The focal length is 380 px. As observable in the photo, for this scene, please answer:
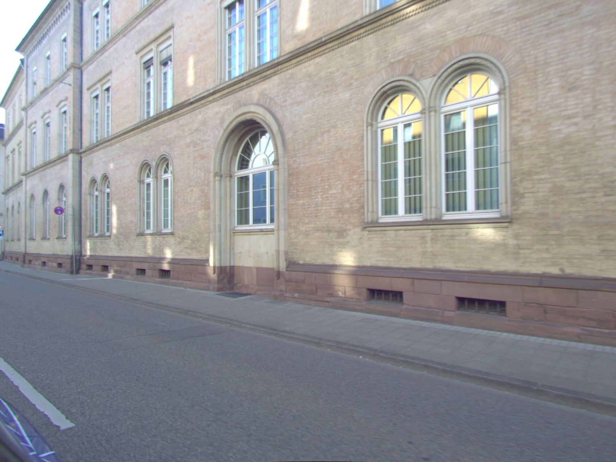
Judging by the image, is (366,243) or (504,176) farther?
(366,243)

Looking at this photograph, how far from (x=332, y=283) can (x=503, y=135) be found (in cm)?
436

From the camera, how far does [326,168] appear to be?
8.63m

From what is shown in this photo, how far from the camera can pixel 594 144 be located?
5285mm

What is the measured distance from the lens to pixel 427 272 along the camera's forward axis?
6.89 m

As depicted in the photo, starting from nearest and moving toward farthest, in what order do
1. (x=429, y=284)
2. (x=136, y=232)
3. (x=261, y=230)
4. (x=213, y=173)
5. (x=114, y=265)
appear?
(x=429, y=284)
(x=261, y=230)
(x=213, y=173)
(x=136, y=232)
(x=114, y=265)

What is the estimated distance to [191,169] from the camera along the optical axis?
1254cm

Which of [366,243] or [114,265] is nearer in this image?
[366,243]

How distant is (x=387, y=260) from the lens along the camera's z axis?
7.57 metres

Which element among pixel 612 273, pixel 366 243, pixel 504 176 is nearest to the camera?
pixel 612 273

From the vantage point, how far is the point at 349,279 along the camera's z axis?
26.6 ft

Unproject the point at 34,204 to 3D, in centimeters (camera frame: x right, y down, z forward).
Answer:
(-1739, -167, 2508)

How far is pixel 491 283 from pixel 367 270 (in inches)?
94.6

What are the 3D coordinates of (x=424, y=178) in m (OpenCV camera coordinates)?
(2.38, -1.04, 7.76)

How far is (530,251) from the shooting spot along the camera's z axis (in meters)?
5.86

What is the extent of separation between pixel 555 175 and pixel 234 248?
852 centimetres

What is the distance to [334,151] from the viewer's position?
8.46 m

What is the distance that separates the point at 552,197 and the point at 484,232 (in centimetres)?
110

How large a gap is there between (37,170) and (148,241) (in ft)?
47.4

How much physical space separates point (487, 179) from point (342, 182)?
2881 millimetres

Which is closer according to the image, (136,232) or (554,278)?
(554,278)

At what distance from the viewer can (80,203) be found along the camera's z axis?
762 inches

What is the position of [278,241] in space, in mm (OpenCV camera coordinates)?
(-711, 267, 9597)
